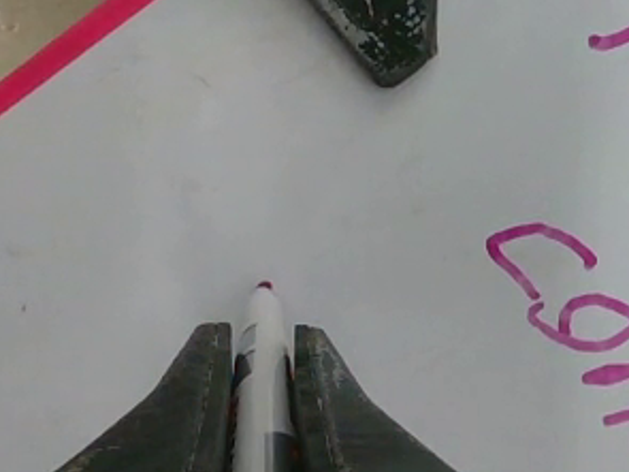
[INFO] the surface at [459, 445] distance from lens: 18.4 cm
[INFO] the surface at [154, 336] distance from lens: 19.1 cm
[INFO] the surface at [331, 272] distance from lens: 18.0 cm
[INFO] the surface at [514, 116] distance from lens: 16.6 cm
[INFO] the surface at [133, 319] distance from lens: 19.0 cm
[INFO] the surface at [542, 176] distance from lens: 16.9 cm
